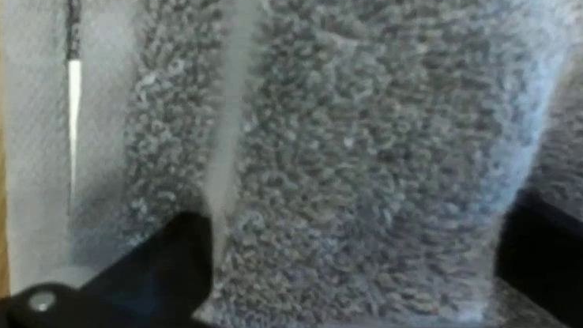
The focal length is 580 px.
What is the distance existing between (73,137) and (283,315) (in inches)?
2.59

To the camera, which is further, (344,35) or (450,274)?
(450,274)

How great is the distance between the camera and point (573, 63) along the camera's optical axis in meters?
0.135

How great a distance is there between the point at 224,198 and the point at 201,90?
26 mm

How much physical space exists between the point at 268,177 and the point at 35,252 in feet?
0.194

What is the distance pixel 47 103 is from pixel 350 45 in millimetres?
68

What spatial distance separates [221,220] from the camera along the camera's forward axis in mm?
137

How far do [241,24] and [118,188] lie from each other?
47 mm

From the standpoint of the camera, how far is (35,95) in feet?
0.406

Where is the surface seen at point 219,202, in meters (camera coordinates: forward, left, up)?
(0.136, 0.017, -0.009)

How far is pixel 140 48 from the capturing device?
121 mm

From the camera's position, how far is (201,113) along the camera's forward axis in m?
0.129

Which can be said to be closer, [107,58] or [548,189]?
[107,58]

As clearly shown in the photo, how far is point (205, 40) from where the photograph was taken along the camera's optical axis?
0.402 feet

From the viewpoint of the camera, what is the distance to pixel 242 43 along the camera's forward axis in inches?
4.86

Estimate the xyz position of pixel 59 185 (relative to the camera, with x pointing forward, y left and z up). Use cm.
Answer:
(13.1, 5.4, -0.5)

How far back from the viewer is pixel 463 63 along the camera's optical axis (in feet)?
0.410

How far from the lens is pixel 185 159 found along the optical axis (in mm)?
132

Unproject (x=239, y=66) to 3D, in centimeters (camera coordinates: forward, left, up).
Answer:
(12.5, 1.1, 2.1)

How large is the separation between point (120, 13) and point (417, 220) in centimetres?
8.1
